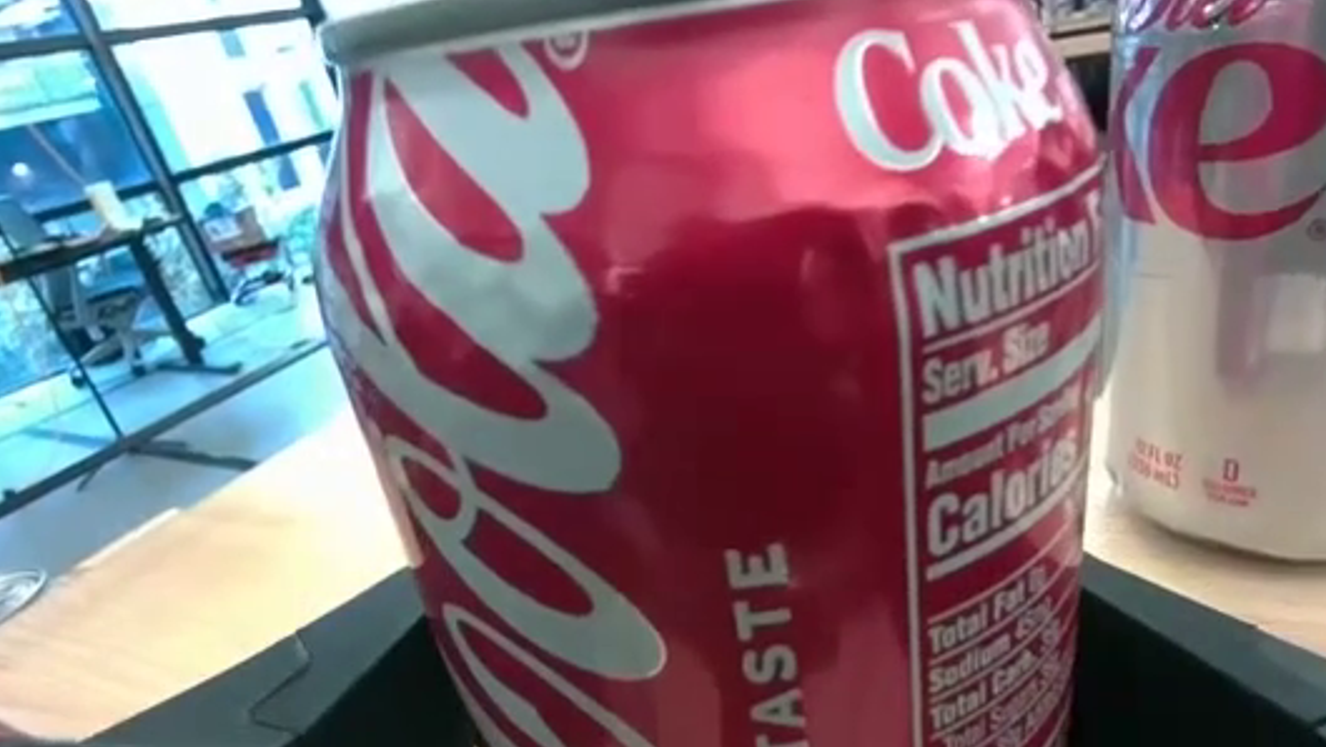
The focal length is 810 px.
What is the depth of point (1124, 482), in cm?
18.3
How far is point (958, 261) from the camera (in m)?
0.045
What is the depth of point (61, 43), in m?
3.619
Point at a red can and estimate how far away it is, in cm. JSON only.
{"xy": [710, 282], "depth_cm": 4.2}
